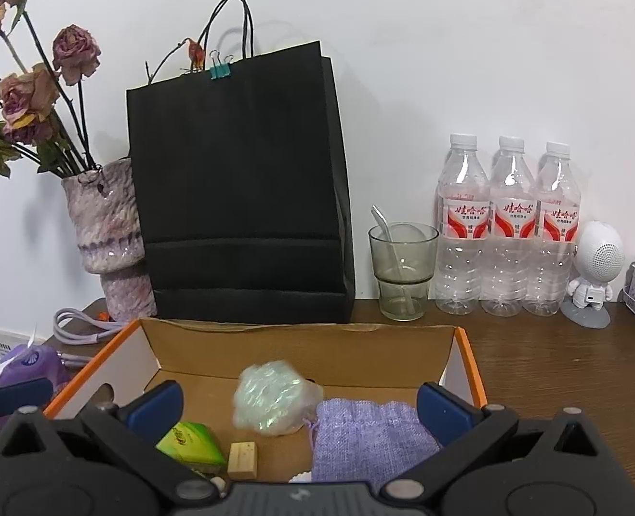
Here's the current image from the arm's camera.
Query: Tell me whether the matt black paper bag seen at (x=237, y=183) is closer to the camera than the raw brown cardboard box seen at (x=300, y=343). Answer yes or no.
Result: No
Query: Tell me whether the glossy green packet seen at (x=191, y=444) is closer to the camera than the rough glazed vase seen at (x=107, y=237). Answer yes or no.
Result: Yes
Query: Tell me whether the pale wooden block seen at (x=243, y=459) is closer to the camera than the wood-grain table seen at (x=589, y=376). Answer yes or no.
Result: Yes
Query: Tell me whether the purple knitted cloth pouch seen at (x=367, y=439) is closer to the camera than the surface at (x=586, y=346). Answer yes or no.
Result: Yes
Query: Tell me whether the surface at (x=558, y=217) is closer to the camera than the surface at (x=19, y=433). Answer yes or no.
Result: No
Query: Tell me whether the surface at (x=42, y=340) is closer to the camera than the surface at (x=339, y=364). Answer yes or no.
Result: No
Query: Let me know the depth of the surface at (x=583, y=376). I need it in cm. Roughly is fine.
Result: 30cm
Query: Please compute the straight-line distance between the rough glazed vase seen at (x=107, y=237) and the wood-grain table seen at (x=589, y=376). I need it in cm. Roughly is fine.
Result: 62cm
